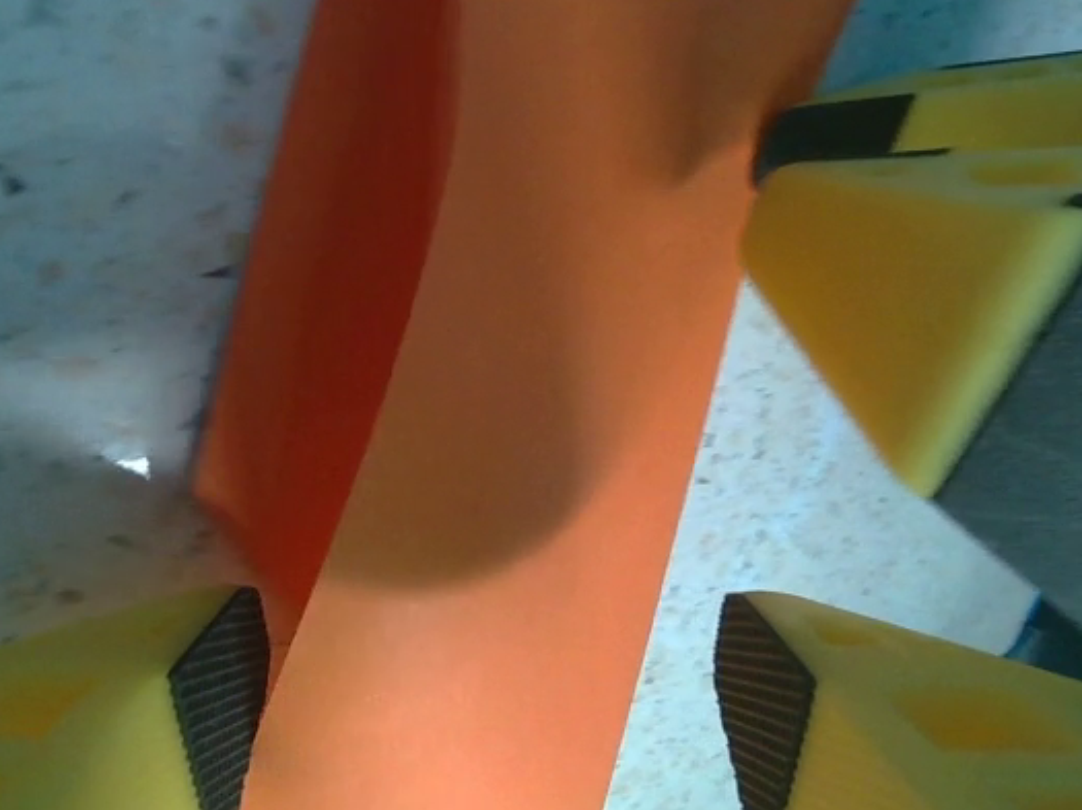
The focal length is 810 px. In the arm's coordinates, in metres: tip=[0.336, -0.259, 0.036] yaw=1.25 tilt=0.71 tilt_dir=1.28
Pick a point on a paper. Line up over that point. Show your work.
Paper: at (522, 250)
Spot straight below the gripper: (372, 518)
Offset right in the picture ≈ 0.026 m
Offset up in the picture ≈ 0.033 m
Picture right, in the arm's axes = (cos(yaw), sin(yaw)) = (cos(1.25), sin(1.25)) = (0.315, 0.949)
Picture up, in the arm's axes = (-sin(yaw), cos(yaw)) = (-0.949, 0.315)
Move = offset right × picture right + offset up × picture up = 0.026 × (0.315, 0.949) + 0.033 × (-0.949, 0.315) = (-0.023, 0.035) m
Goal = tip + move = (0.336, -0.259) + (-0.023, 0.035) = (0.313, -0.224) m
Distance to move = √((-0.023)² + 0.035²) = 0.042 m
Already lined up (within 0.02 m)? 0.042 ≥ 0.02, so no
